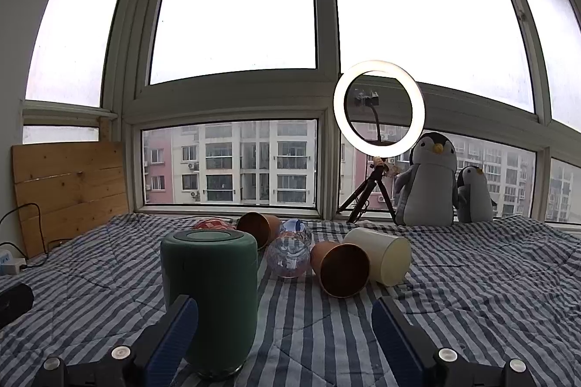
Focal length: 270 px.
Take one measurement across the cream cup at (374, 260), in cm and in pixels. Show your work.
Physical size ≈ 6.8 cm
Edges: (370, 280), (381, 233)
Size in the image = sqrt((381 - 370)^2 + (280 - 233)^2) = 48 px
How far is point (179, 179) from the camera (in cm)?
88.2
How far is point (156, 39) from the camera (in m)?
0.716
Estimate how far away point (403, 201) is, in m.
0.725
